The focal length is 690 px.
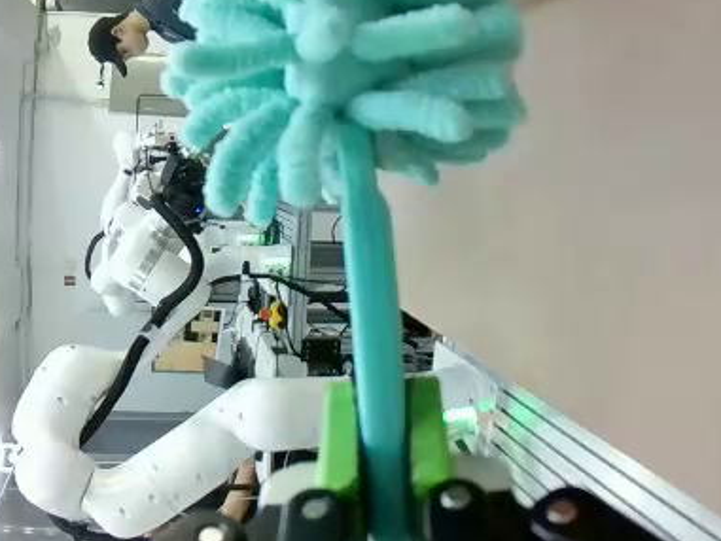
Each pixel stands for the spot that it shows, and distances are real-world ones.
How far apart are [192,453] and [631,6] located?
797mm

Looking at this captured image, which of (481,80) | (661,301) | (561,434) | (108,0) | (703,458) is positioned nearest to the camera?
(481,80)

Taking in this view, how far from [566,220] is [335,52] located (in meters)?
0.52

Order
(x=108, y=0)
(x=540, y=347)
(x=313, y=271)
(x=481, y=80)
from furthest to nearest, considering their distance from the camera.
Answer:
(x=108, y=0)
(x=313, y=271)
(x=540, y=347)
(x=481, y=80)

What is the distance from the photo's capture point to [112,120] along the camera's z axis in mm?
5570

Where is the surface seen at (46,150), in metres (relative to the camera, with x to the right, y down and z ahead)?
(-2.685, -1.021, 5.424)

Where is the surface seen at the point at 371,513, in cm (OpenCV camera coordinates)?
(0.3, 4.9, 13.5)

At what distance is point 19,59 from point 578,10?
5316mm

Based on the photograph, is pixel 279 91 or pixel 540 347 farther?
pixel 540 347

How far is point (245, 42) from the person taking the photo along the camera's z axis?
0.14m

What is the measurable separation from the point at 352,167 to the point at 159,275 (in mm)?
999

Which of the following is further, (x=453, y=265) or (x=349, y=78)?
(x=453, y=265)

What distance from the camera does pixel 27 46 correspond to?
500.3 cm

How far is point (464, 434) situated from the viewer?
1.01 meters

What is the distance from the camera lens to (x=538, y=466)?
87.3cm

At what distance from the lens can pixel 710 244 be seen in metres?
0.44

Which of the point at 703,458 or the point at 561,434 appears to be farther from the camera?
the point at 561,434

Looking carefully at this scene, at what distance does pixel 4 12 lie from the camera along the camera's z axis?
418.7cm

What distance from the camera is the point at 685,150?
1.505 ft

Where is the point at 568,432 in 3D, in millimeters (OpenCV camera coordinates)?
(259, 200, 812)

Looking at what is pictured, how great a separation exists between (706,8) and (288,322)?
2112 millimetres

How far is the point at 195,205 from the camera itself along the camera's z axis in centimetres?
105.9

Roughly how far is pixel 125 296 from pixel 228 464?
35.3cm
